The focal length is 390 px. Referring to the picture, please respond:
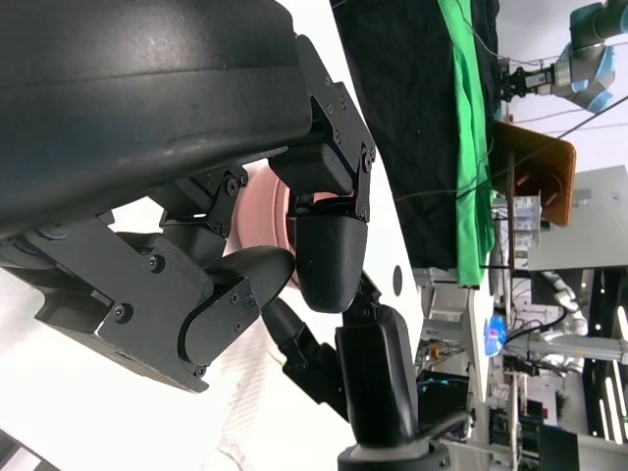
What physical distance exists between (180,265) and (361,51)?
2.720ft

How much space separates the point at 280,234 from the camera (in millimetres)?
291

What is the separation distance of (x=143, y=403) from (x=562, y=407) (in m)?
3.74

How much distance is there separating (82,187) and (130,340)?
0.126ft

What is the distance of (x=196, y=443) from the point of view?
0.974ft

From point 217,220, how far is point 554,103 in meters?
2.11

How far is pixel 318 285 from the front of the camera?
139mm

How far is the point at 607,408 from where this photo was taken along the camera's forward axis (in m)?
2.90

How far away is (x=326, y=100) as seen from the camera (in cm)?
12.1

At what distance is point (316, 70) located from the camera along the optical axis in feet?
0.38

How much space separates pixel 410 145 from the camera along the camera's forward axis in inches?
36.68

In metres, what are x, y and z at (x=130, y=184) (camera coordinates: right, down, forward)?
(-0.032, -0.009, 0.065)

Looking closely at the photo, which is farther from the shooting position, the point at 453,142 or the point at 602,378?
the point at 602,378

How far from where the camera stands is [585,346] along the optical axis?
5.722ft

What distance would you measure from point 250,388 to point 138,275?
30.4 centimetres

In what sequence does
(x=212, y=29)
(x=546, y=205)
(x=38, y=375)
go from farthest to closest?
1. (x=546, y=205)
2. (x=38, y=375)
3. (x=212, y=29)

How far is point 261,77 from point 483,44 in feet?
3.85

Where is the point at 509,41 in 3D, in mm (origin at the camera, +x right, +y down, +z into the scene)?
(813, -828, 1644)

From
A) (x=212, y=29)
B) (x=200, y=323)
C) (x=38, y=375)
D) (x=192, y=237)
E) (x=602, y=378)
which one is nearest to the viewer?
(x=212, y=29)

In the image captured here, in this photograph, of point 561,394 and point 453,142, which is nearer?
point 453,142

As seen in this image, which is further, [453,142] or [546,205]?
[546,205]

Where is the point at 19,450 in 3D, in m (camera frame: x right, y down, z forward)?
(-0.151, 0.109, 0.194)

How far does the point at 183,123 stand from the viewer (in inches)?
2.76
